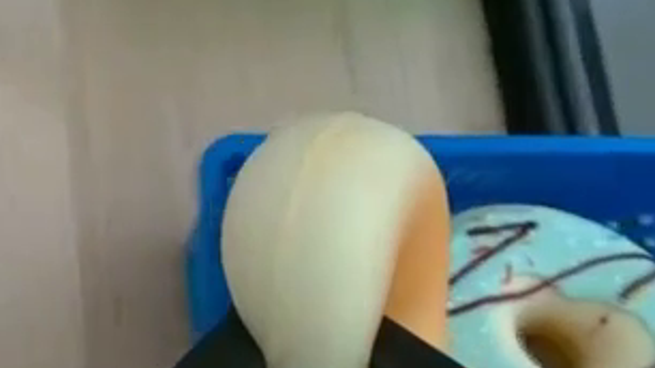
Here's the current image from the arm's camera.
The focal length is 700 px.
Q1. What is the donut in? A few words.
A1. A blue basket

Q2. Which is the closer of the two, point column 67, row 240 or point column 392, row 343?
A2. point column 392, row 343

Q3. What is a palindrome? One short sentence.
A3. A palindrome is a word or phrase that reads the same forwards and backwards.

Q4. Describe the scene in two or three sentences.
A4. A smooth, rounded cream and orange object is in front of the camera, with black gripper fingers at the bottom edge. Beside it, a donut with pale blue icing and dark drizzled lines sits in a blue basket. The basket is on a light wood-look surface, with something black at the top right.

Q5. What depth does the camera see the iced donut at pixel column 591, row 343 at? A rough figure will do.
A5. 0.16 meters

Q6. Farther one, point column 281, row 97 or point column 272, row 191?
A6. point column 281, row 97

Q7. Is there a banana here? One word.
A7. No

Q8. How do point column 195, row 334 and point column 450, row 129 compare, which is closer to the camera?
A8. point column 195, row 334

